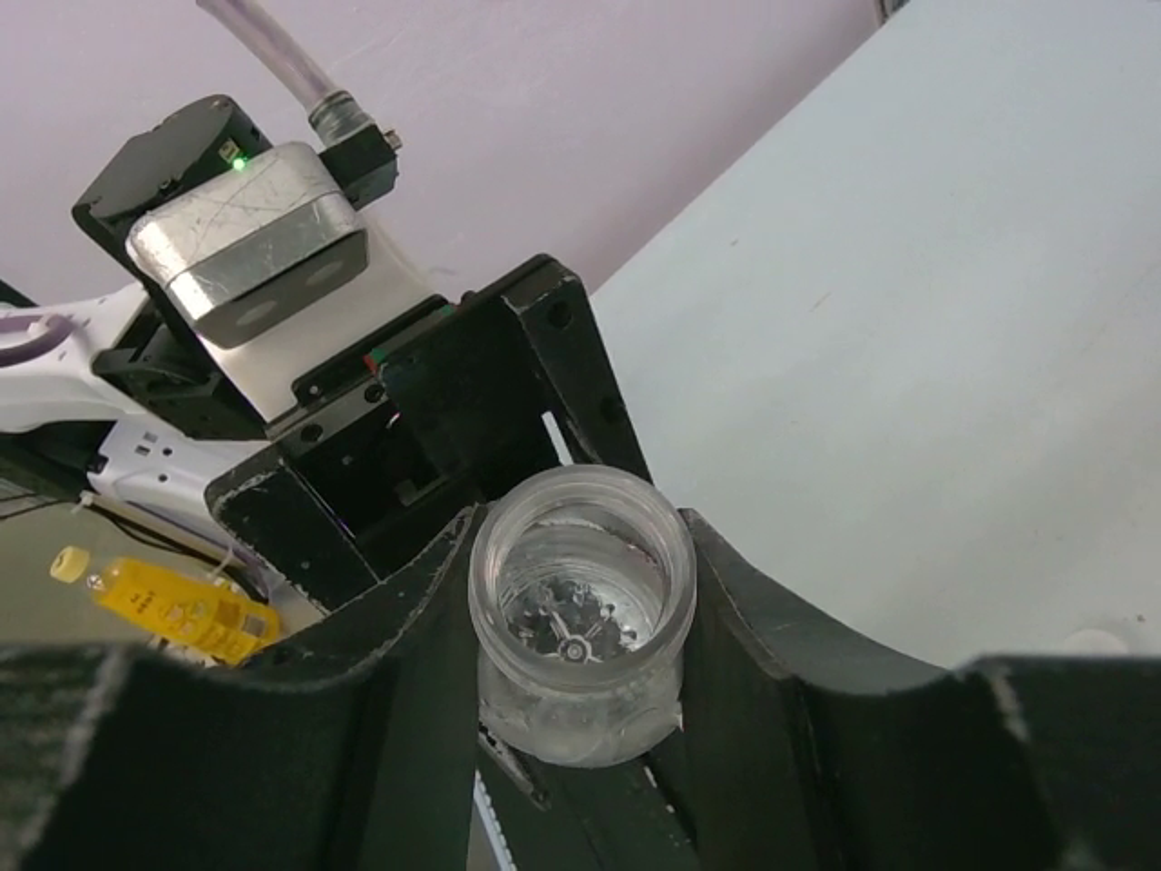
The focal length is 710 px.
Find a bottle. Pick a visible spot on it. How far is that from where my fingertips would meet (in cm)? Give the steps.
Where the fingertips would meet: pixel (582, 520), depth ~ 14.9 cm
Bottle: pixel (200, 616), depth ~ 71.5 cm
Ahead = object depth - fingertip depth = 71.5 - 14.9 = 56.6 cm
Right of the fingertips ~ -39.4 cm
Down from the fingertips ~ 16.2 cm
Straight-line distance = sqrt(ahead**2 + right**2 + down**2) = sqrt(56.6**2 + (-39.4)**2 + 16.2**2) = 70.8 cm
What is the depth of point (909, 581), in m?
0.46
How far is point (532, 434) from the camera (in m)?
0.22
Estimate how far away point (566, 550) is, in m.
0.14
